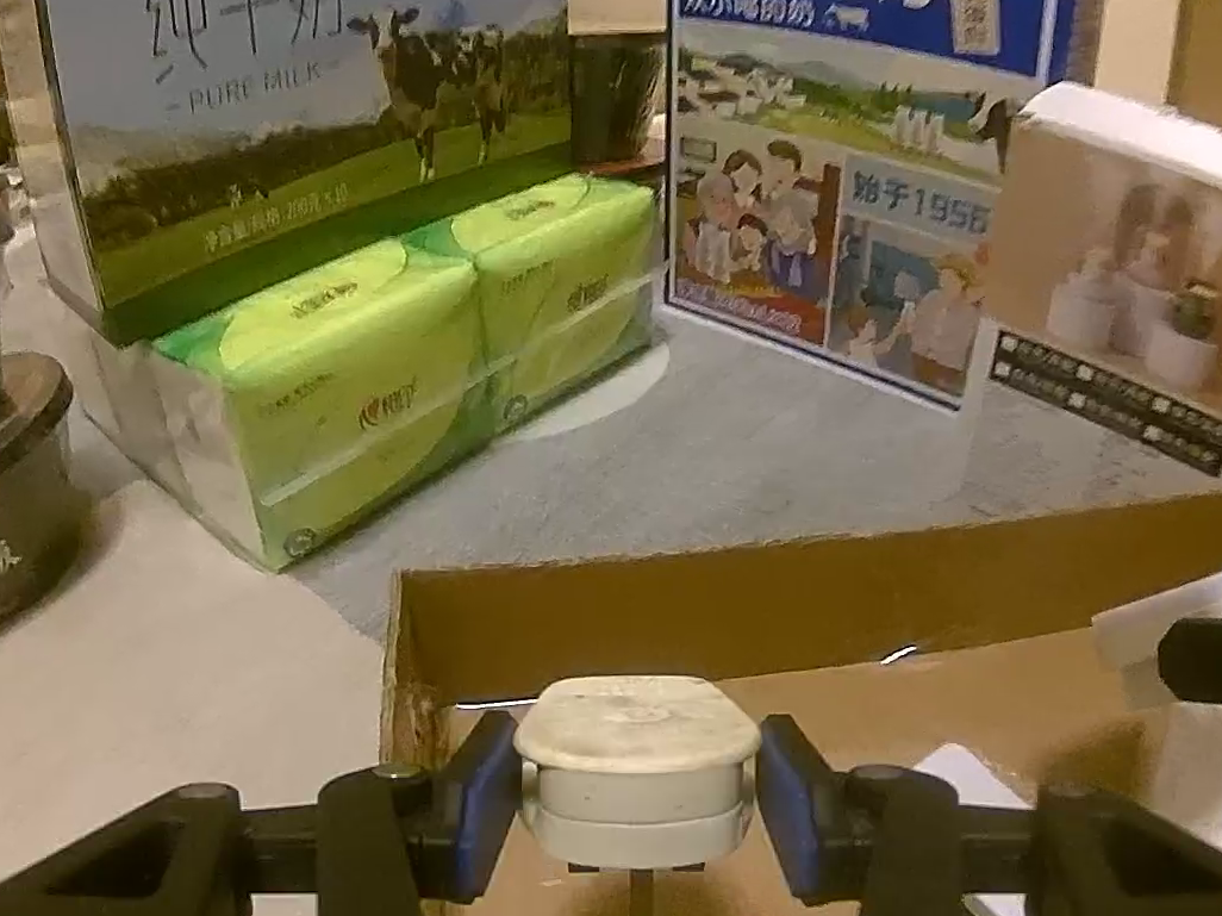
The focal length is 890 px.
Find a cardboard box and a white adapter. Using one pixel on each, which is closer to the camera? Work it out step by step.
Cardboard box: at (251, 43), depth ~ 29.3 cm
White adapter: at (636, 764), depth ~ 12.9 cm
Depths: 12.9 < 29.3
Answer: white adapter
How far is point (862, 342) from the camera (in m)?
0.469
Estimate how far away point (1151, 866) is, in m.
0.078
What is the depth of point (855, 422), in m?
0.441
